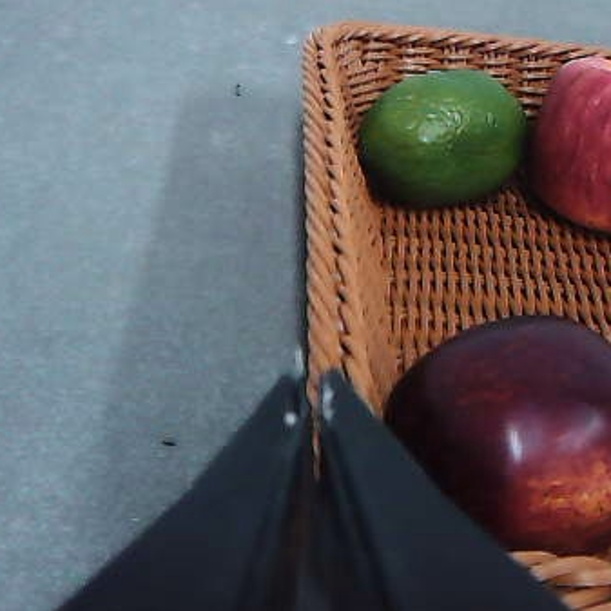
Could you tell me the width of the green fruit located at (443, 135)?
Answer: I'd say 7.2 centimetres.
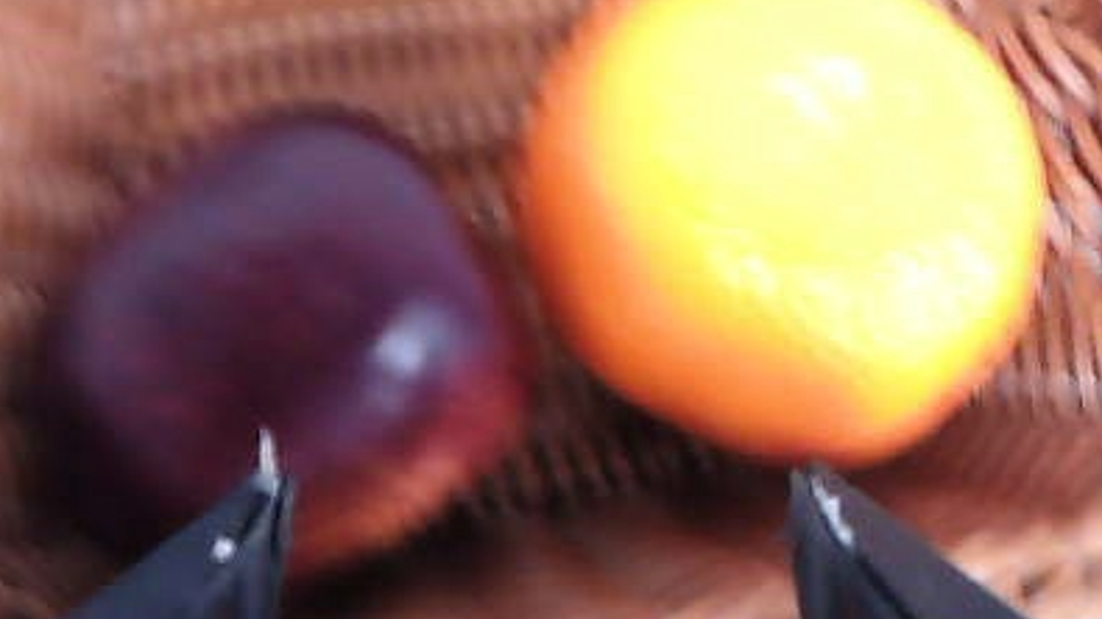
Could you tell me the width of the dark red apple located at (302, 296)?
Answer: I'd say 6.0 centimetres.
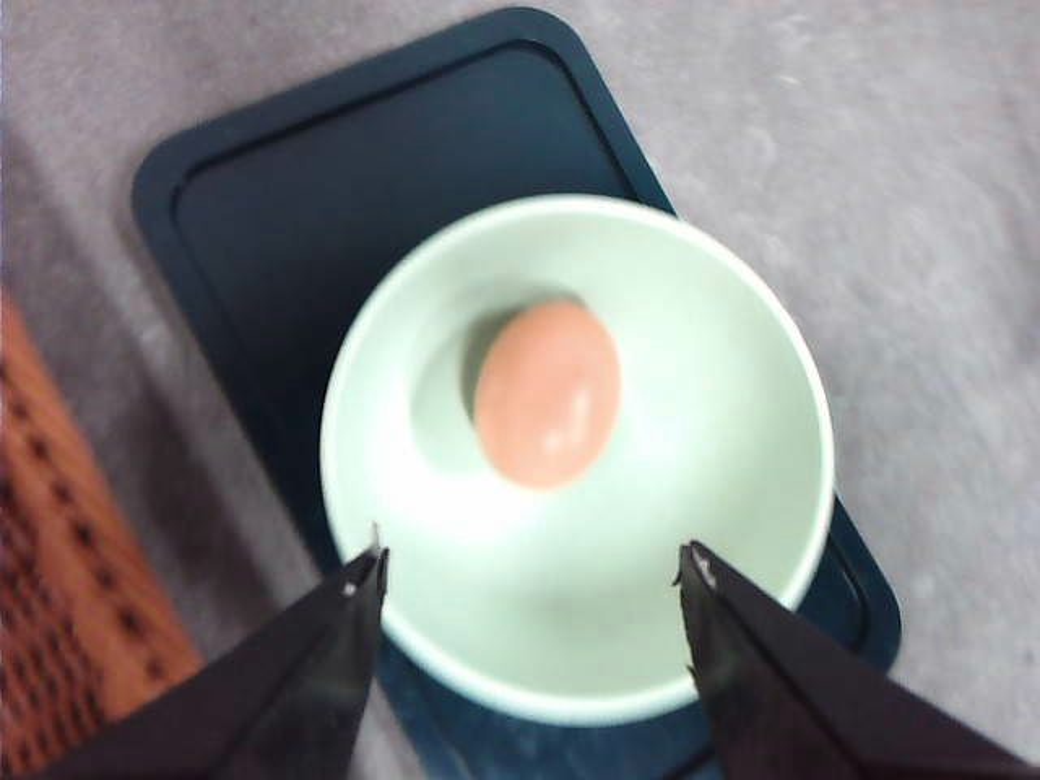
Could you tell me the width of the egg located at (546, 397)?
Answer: I'd say 4.4 centimetres.
